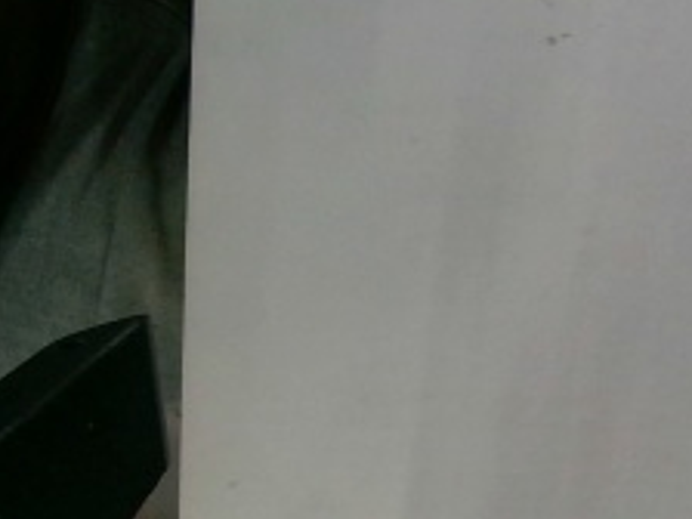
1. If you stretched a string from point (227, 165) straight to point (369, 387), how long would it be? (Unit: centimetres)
8.9 cm or so.
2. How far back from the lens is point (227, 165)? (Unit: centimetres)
Point (227, 165) sits about 23.4 cm away.
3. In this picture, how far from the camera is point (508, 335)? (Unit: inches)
Looks like 8.7 in.
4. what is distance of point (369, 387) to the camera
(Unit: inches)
Estimated at 9.0 in.
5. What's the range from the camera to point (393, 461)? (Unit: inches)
Roughly 9.0 in.
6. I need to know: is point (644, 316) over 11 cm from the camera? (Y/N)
Y
